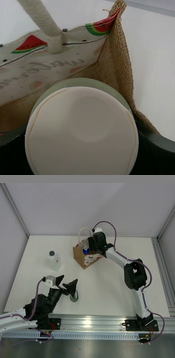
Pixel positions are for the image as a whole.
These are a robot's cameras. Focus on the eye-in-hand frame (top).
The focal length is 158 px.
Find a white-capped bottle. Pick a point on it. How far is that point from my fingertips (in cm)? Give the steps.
Where the fingertips would meet: pixel (83, 114), depth ~ 14.9 cm
White-capped bottle: pixel (82, 138), depth ~ 7.9 cm
Ahead = object depth - fingertip depth = 7.9 - 14.9 = -7.0 cm
Right of the fingertips ~ 0.0 cm
Down from the fingertips ~ 0.4 cm
Distance = sqrt(ahead**2 + right**2 + down**2) = sqrt((-7.0)**2 + 0.0**2 + 0.4**2) = 7.0 cm
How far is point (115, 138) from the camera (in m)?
0.08
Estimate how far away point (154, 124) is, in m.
0.25
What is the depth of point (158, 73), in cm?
26.9
